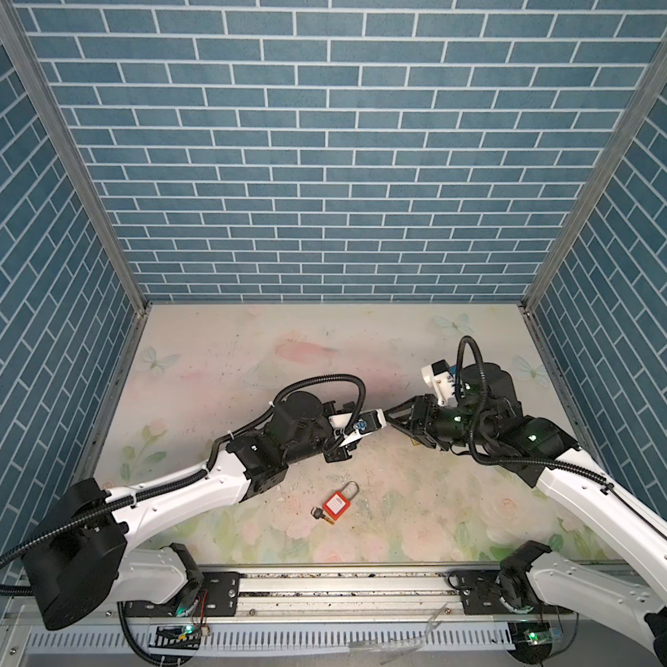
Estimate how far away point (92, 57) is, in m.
0.777
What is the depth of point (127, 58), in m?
0.777
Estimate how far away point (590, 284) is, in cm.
100.6
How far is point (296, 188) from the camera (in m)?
0.987
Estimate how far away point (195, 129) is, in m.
0.879
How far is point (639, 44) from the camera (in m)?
0.766
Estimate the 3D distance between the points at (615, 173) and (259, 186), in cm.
81.5
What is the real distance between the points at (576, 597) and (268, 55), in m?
1.025
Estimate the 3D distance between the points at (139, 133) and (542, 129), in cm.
87.3
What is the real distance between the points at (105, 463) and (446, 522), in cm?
75.3
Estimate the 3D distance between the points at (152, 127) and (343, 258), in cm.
55.3
